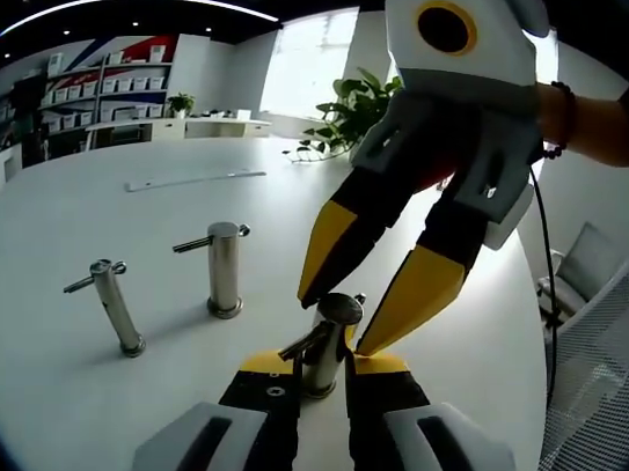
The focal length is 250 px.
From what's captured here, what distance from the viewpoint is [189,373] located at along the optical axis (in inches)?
4.41

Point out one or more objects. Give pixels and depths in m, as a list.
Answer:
- held metal pin (331, 328): 0.095 m

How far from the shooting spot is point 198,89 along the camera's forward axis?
4077 millimetres

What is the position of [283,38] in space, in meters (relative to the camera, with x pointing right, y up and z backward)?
(-0.575, 3.553, -3.330)

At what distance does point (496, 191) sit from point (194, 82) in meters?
5.631

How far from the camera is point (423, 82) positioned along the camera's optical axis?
103mm

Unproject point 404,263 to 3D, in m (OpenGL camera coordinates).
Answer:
(0.033, -0.010, -0.084)

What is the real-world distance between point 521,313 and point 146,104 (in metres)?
5.408

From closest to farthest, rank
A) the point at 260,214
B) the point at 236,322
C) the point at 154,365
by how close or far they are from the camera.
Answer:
the point at 154,365, the point at 236,322, the point at 260,214

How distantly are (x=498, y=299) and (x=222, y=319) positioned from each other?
1.033ft

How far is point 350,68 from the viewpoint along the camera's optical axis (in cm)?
257.5

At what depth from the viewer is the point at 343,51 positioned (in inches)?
106.09

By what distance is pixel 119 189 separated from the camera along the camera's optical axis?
31.8 cm

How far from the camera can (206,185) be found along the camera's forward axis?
15.47 inches

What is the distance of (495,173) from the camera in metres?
0.078

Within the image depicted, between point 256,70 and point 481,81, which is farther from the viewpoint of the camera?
point 256,70

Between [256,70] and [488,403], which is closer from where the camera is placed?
[488,403]

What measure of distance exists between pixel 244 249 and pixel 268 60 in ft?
15.552
